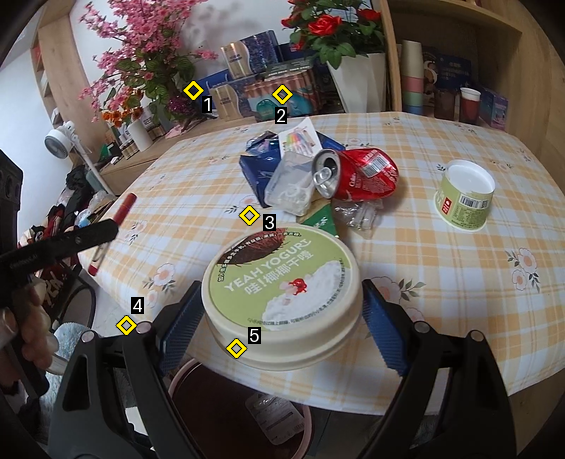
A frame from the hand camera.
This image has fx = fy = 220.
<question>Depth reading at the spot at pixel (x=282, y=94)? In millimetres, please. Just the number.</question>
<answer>535</answer>
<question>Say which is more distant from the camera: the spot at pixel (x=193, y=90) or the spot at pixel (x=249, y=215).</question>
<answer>spot at pixel (x=193, y=90)</answer>
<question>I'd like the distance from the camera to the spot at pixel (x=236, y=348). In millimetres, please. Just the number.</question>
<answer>82</answer>
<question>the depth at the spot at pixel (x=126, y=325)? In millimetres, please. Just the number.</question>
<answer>770</answer>
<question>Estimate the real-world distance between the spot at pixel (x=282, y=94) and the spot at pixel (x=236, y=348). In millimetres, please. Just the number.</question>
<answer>622</answer>
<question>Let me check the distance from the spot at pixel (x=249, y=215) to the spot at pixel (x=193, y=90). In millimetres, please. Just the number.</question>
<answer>960</answer>
